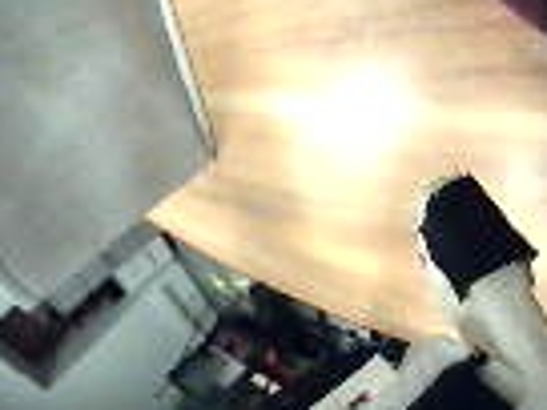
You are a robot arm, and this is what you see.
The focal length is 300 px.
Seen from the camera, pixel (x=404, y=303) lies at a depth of 21 centimeters.
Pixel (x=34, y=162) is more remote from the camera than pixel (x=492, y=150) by 3 centimeters.
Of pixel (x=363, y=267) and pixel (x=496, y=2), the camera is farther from pixel (x=363, y=267).
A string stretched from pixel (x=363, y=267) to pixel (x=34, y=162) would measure 20 centimeters.
